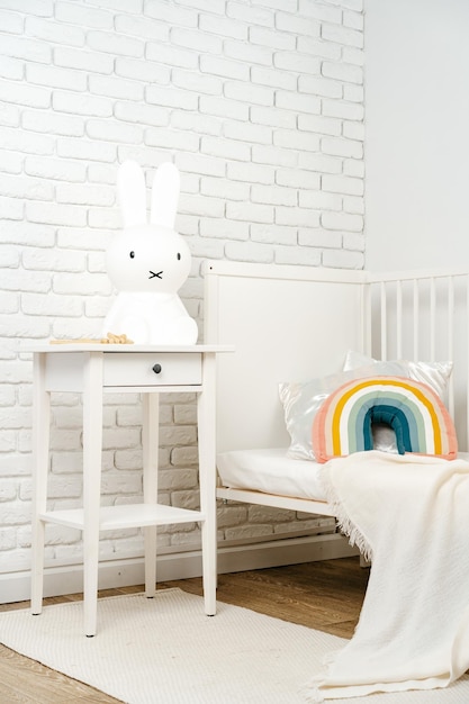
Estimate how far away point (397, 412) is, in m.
2.363
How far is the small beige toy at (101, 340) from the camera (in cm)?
228.1
